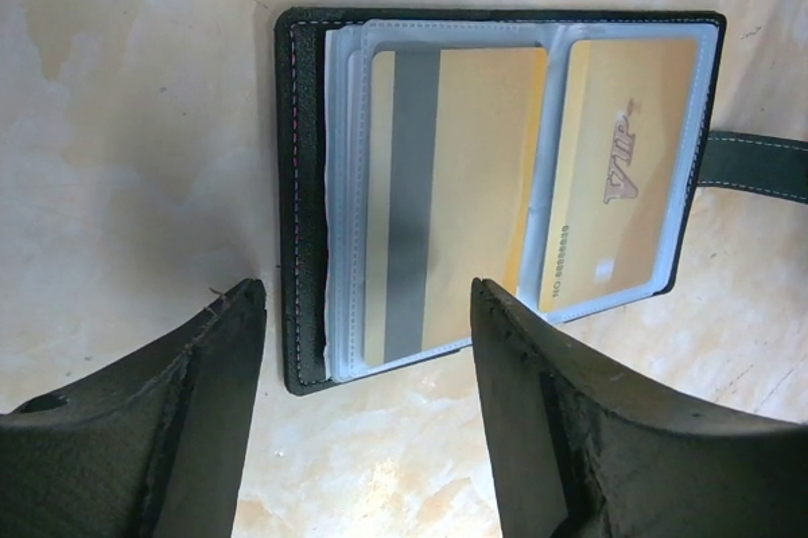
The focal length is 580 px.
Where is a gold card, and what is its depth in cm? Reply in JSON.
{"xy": [630, 74], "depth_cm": 17.5}
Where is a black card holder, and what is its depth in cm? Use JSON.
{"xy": [306, 23], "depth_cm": 12.9}
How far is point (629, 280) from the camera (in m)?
0.205
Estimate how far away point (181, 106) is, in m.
0.130
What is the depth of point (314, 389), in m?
0.163
